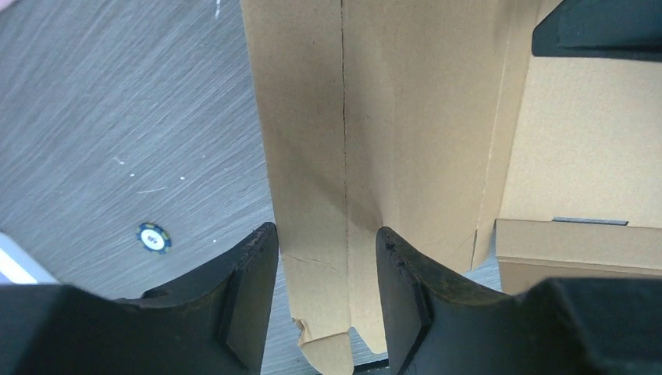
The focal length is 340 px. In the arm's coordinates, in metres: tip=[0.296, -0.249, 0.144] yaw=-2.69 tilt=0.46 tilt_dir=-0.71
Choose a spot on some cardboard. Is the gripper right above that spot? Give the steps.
Cardboard: at (389, 76)
Spot straight below the gripper: (325, 230)
Gap right in the picture ≈ 0.023 m
Gap up in the picture ≈ 0.062 m
Picture right, in the arm's axes = (cos(yaw), sin(yaw)) = (cos(-2.69), sin(-2.69)) = (-0.900, -0.436)
Picture up, in the arm's axes = (-sin(yaw), cos(yaw)) = (0.436, -0.900)
Move = gap right × picture right + gap up × picture up = 0.023 × (-0.900, -0.436) + 0.062 × (0.436, -0.900) = (0.006, -0.066) m
Target = tip + move = (0.296, -0.249) + (0.006, -0.066) = (0.302, -0.315) m
Length of the move = √(0.006² + (-0.066)²) = 0.066 m
Lined up (within 0.02 m)? 0.066 ≥ 0.02, so no
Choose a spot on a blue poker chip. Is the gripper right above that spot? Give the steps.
Blue poker chip: at (152, 236)
Spot straight below the gripper: (325, 230)
Gap right in the picture ≈ -0.220 m
Gap up in the picture ≈ -0.122 m
Picture right, in the arm's axes = (cos(yaw), sin(yaw)) = (cos(-2.69), sin(-2.69)) = (-0.900, -0.436)
Picture up, in the arm's axes = (-sin(yaw), cos(yaw)) = (0.436, -0.900)
Move = gap right × picture right + gap up × picture up = -0.220 × (-0.900, -0.436) + (-0.122) × (0.436, -0.900) = (0.145, 0.206) m
Target = tip + move = (0.296, -0.249) + (0.145, 0.206) = (0.441, -0.043) m
Length of the move = √(0.145² + 0.206²) = 0.252 m
Lined up (within 0.02 m)? 0.252 ≥ 0.02, so no
